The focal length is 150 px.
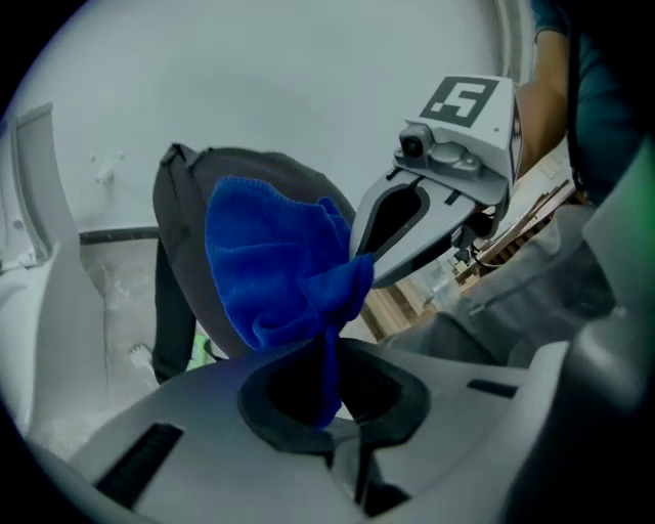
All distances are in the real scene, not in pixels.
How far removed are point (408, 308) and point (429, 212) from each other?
1198 mm

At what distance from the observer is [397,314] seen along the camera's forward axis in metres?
1.05

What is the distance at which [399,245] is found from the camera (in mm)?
109

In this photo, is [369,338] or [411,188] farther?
[369,338]

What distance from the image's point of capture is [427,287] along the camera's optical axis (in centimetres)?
138.5

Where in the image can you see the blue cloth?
(275,260)

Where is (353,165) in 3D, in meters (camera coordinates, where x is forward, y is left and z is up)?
(0.919, -0.174, 0.652)

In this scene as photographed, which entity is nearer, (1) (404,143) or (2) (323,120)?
(1) (404,143)

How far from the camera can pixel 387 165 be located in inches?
41.34

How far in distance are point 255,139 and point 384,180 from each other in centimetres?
73.5

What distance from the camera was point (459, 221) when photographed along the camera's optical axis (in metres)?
0.09

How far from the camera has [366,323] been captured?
0.95 m

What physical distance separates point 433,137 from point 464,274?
347.2cm

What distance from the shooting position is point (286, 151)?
66.2cm

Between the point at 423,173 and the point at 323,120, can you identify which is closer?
the point at 423,173

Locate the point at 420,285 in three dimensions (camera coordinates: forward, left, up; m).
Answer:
(1.342, -0.888, -0.211)

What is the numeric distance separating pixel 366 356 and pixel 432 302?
1.44m

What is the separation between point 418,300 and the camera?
1.17m
